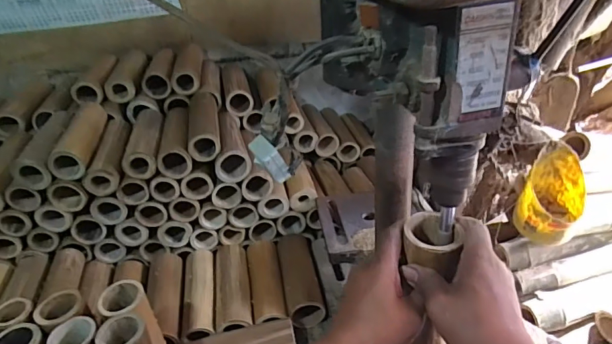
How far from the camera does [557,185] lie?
73.8 cm

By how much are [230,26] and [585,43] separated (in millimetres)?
1042

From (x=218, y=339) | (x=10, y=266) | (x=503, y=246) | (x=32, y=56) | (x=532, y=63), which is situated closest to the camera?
(x=532, y=63)

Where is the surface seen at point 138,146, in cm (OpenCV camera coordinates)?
(-26.7, -4.1, 69.8)

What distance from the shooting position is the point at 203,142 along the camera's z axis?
73.1 centimetres

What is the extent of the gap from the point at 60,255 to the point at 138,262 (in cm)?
12.6

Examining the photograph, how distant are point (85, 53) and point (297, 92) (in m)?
0.470

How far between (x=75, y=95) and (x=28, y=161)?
7.62 inches

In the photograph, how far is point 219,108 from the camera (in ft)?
2.762

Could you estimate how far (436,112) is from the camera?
0.351 meters

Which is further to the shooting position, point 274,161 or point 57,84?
point 57,84

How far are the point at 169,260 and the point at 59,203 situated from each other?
0.202 m

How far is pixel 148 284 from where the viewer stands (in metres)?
0.738

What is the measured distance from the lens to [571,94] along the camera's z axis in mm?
791

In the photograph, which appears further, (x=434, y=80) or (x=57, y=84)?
(x=57, y=84)

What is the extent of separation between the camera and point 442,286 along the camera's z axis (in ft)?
1.269

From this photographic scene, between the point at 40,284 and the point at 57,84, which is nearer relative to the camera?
the point at 40,284

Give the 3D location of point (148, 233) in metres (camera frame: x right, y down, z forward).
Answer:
(-0.277, 0.108, 0.770)

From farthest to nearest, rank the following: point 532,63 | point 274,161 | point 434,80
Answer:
point 274,161 > point 532,63 > point 434,80

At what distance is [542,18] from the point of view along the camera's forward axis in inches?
30.75

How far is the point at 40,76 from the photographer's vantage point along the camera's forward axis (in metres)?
0.959

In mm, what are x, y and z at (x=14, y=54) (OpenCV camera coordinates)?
(-626, -253, 940)

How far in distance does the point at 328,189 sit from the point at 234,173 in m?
0.209
